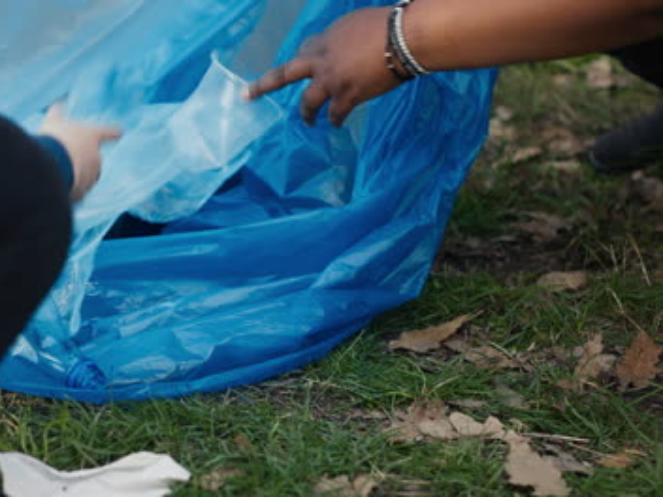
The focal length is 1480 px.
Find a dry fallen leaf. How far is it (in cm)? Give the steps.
Pixel: (428, 336)
Opposite edges: (390, 349), (471, 317)
Size in pixels = √((471 − 390)² + (349 − 317)²) = 87 px
Actual size ≈ 9.5 cm
Distance = focal length × actual size / size in pixels = 1480 × 9.5 / 87 = 161.6 cm
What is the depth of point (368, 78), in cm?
154.7
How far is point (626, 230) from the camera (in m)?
1.87
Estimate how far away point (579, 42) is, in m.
1.48
